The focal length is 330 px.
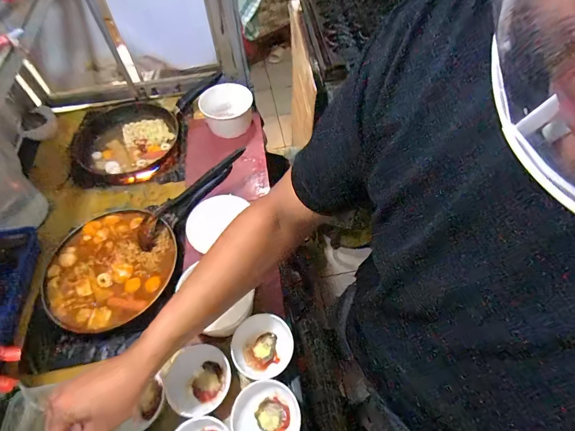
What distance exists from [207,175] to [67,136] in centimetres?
44.3

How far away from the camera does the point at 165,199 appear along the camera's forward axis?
0.72 metres

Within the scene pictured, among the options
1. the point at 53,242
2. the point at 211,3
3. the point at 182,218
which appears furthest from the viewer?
the point at 211,3

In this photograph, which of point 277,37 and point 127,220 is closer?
point 127,220

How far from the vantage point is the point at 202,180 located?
0.63 metres

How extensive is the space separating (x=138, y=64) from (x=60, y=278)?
1.960 feet

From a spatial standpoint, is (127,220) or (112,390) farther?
(127,220)

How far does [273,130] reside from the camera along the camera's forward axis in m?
2.11

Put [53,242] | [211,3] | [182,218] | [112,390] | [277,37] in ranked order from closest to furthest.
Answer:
[112,390] → [182,218] → [53,242] → [211,3] → [277,37]

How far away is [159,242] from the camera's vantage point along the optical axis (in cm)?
63.2

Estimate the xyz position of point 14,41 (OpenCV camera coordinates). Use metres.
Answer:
(-0.368, -0.234, 0.451)

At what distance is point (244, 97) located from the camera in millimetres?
835

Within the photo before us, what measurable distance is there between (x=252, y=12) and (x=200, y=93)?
0.22 meters

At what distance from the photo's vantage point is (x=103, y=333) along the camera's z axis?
550mm

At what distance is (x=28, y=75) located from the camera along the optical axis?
793mm

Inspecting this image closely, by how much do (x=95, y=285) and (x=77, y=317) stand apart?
5.8cm

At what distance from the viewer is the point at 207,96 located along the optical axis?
81.7cm

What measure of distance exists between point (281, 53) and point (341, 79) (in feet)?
5.93

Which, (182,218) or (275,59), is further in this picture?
(275,59)

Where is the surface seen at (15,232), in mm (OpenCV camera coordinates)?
(-541, 34, 665)

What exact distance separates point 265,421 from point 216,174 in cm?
41.4

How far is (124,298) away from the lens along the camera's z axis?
58.0 centimetres

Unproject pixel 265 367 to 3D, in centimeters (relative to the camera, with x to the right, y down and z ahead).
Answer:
(-3.4, 23.8, 52.5)
